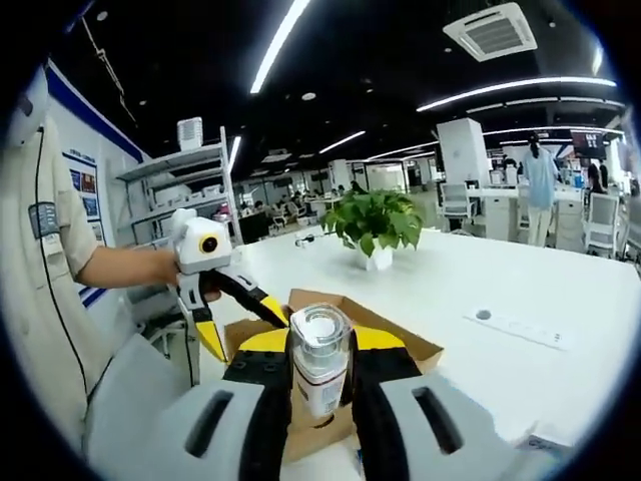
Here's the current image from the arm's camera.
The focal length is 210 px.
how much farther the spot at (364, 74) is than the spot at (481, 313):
202.2 centimetres
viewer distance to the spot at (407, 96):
307.4 centimetres
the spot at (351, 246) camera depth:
76.1 centimetres
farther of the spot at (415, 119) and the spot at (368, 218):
the spot at (415, 119)
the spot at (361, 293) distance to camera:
61.6 centimetres
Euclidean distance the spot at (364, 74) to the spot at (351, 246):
296.3 centimetres
